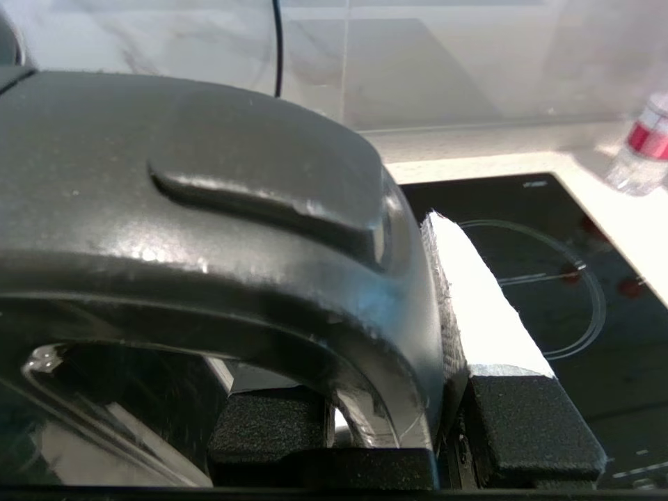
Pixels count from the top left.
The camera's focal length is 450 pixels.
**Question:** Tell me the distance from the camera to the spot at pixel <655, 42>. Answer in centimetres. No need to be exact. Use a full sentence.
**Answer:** The camera's distance to the spot at pixel <655, 42> comes out to 62cm.

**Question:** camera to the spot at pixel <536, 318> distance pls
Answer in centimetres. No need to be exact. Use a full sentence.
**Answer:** In this image, the depth of the spot at pixel <536, 318> is roughly 46cm.

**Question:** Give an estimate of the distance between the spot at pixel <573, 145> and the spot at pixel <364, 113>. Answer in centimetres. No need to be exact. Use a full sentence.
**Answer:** Measured point to point, the spot at pixel <573, 145> and the spot at pixel <364, 113> are 35cm apart.

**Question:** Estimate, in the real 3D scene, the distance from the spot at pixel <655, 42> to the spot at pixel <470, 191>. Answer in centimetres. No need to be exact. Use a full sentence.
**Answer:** The 3D distance between the spot at pixel <655, 42> and the spot at pixel <470, 191> comes to 34cm.

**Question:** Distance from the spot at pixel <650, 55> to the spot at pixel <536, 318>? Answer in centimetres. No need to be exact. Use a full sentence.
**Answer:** The spot at pixel <536, 318> and the spot at pixel <650, 55> sit about 46cm from each other.

